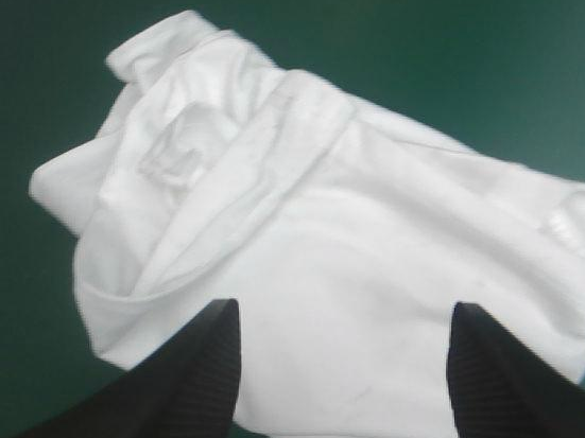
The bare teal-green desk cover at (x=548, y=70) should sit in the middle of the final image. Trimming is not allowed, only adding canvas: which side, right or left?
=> right
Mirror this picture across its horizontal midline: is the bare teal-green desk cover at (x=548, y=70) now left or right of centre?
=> right
